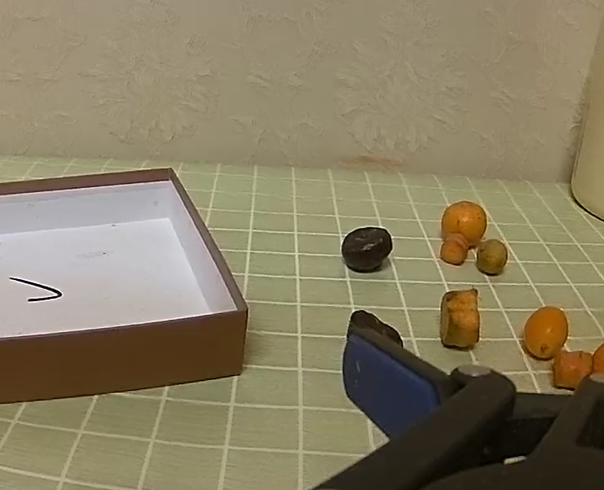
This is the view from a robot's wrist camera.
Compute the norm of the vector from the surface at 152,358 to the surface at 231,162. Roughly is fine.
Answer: About 36 cm.
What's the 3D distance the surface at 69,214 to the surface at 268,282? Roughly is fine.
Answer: About 17 cm.
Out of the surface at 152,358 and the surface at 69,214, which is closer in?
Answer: The surface at 152,358.
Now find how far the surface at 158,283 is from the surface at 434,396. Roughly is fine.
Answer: About 34 cm.
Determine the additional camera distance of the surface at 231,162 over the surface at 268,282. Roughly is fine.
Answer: About 21 cm.
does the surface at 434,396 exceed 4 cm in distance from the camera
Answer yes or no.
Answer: Yes.
